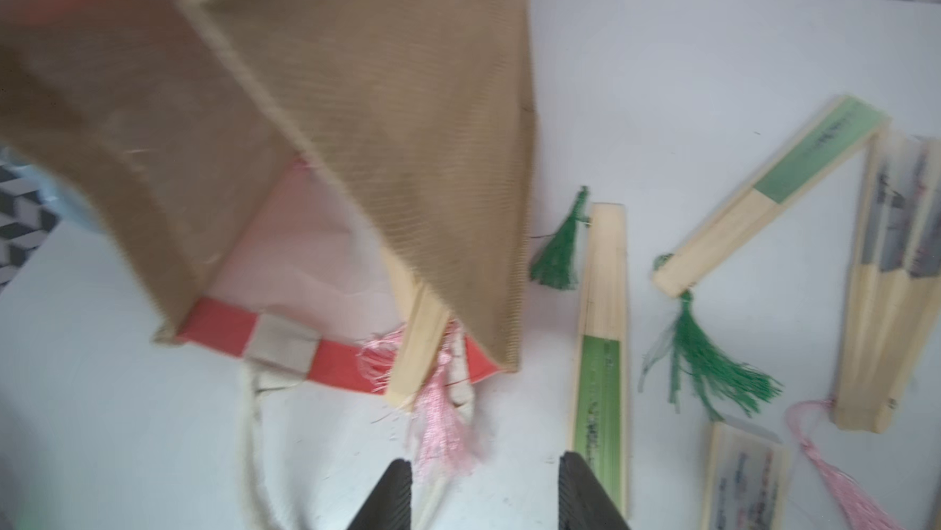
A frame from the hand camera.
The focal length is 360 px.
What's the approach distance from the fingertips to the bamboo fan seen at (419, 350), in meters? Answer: Roughly 0.13 meters ahead of the tips.
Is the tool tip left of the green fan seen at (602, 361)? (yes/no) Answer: Yes.
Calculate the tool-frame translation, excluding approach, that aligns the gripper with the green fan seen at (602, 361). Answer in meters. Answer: Shift 0.10 meters right and 0.08 meters down.
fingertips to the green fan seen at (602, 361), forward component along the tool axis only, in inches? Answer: Approximately 5 inches.
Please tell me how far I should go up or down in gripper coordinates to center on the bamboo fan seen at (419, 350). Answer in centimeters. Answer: Move the gripper 7 centimeters down.
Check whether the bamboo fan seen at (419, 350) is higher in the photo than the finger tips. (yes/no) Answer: Yes.
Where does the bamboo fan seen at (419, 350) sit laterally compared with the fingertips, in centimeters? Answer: Around 2 centimeters left.
